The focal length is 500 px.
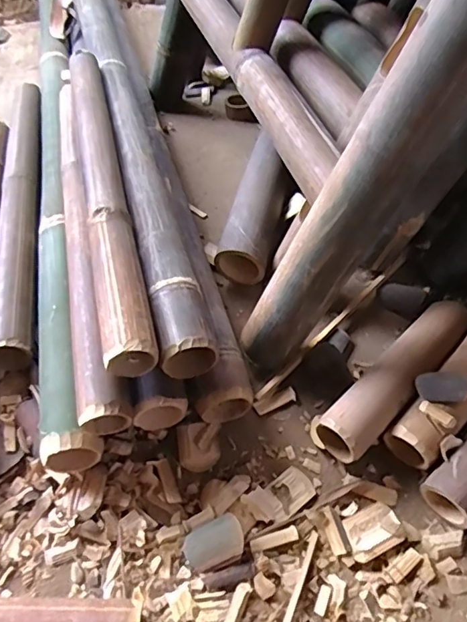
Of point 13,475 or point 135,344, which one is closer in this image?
point 135,344

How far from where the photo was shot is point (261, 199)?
73.2cm

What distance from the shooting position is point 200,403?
550 millimetres

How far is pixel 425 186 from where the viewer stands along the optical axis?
24.24 inches

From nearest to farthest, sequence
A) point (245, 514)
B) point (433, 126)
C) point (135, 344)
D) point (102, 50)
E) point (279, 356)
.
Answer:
point (433, 126), point (135, 344), point (245, 514), point (279, 356), point (102, 50)

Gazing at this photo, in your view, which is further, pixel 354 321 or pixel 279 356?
pixel 354 321

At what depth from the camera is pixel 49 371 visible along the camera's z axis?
56.5cm

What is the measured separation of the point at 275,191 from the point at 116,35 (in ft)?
1.874

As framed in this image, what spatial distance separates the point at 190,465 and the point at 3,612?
219 millimetres

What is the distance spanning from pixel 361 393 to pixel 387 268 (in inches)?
9.30

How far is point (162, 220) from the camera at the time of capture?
62.4 cm

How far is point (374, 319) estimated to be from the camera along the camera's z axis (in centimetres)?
69.7

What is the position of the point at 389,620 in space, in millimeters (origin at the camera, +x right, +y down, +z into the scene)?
(143, 286, 492)

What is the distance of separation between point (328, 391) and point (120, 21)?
99.5cm

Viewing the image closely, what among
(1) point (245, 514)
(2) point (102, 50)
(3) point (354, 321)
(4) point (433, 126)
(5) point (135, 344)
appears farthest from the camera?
(2) point (102, 50)

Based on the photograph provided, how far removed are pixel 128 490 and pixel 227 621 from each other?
0.158m

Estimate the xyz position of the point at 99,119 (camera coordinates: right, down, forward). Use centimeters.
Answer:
(-19.9, -28.5, 71.4)

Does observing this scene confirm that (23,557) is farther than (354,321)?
No

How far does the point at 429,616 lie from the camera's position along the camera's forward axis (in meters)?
0.492

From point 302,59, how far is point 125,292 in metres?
0.383

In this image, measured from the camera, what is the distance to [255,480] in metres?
0.568

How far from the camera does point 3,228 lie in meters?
0.712

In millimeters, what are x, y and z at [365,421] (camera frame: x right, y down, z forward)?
(139, 116, 547)
